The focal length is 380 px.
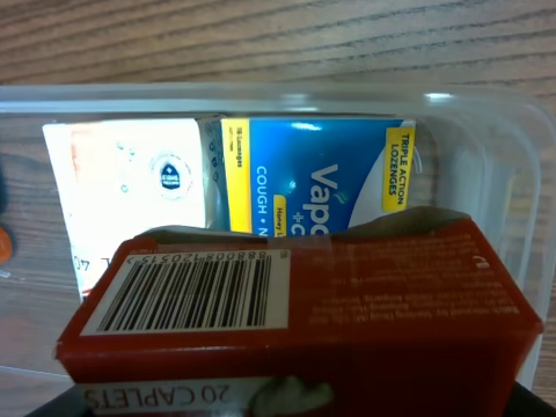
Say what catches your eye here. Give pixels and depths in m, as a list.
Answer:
- blue box (313, 174): 0.157 m
- red box (313, 295): 0.060 m

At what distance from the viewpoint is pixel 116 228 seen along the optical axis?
18.2 cm

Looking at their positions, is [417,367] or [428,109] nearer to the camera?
[417,367]

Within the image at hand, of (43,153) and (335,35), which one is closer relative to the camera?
(335,35)

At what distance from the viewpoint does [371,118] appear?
0.148 m

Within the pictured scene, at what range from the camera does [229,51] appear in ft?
0.620

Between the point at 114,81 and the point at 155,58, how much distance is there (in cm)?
2.8

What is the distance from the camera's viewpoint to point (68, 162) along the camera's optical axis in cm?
17.9

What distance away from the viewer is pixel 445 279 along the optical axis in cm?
6.0

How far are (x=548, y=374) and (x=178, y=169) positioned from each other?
222 mm

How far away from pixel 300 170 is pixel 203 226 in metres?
0.050

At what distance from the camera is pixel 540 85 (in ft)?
0.530

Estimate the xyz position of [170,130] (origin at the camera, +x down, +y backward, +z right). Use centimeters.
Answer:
(-3.3, -16.0, -4.5)

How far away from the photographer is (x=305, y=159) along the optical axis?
0.156 m

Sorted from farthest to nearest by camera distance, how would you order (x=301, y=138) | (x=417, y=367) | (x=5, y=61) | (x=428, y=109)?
(x=5, y=61), (x=428, y=109), (x=301, y=138), (x=417, y=367)

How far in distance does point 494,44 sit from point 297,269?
15.8 centimetres

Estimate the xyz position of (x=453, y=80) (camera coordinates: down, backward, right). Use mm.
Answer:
(-59, -169, 82)

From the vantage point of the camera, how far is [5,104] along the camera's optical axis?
226mm
